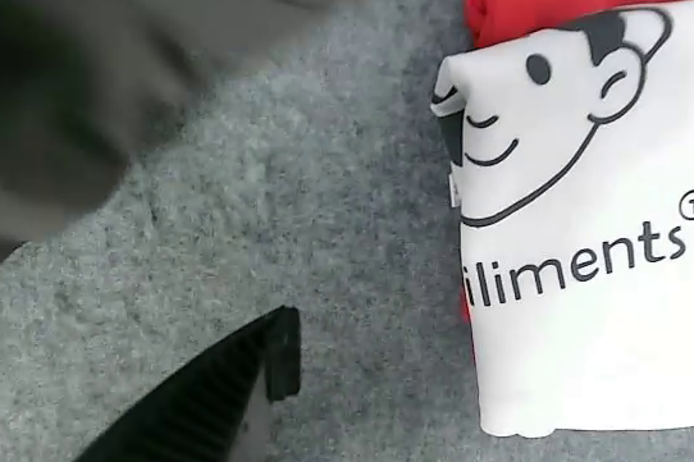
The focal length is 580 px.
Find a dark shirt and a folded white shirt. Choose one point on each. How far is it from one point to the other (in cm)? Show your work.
Dark shirt: at (49, 79), depth ≈ 21.6 cm
Folded white shirt: at (598, 309), depth ≈ 22.6 cm
Difference across the image ≈ 22.6 cm
Depth difference = 22.6 - 21.6 = 1.0 cm
Distance = √(difference across the image² + depth difference²) = √(22.6² + 1.0²) = 22.6 cm
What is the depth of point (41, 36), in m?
0.21
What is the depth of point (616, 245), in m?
0.22
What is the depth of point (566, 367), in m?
0.23
